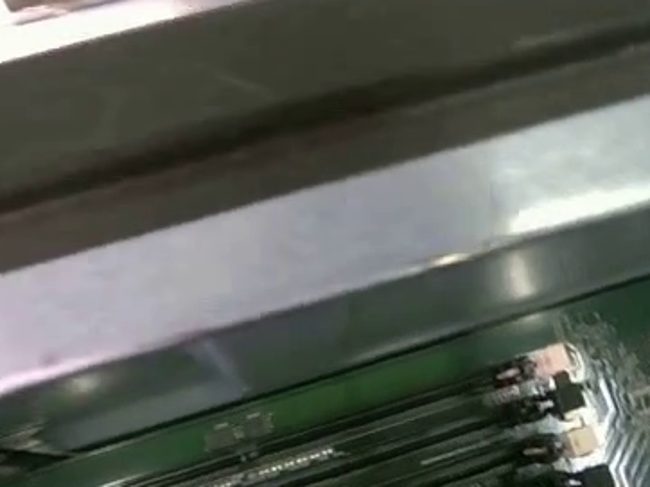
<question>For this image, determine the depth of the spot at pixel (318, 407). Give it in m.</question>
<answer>~0.186 metres</answer>
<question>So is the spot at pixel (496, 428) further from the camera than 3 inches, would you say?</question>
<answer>yes</answer>
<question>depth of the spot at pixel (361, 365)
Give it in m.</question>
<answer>~0.186 metres</answer>
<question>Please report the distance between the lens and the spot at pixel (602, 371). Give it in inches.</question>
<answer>~7.5 inches</answer>
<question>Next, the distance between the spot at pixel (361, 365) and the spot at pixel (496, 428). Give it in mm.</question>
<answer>~39 millimetres</answer>
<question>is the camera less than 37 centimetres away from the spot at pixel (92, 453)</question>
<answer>yes</answer>
